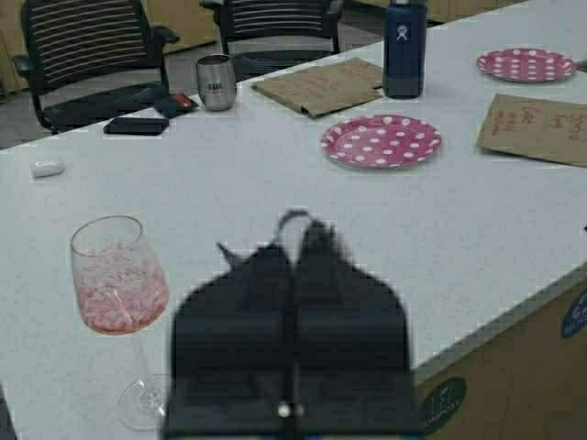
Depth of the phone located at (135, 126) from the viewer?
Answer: The phone located at (135, 126) sits about 1189 millimeters away.
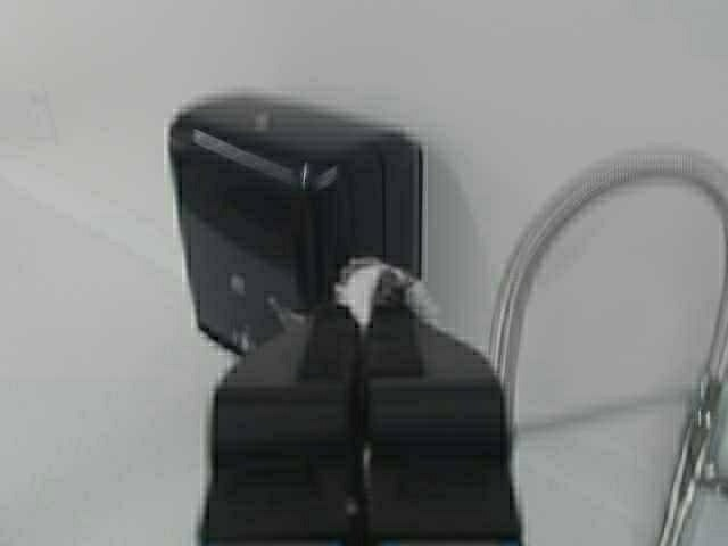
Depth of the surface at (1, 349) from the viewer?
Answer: The surface at (1, 349) sits about 1151 millimeters away.
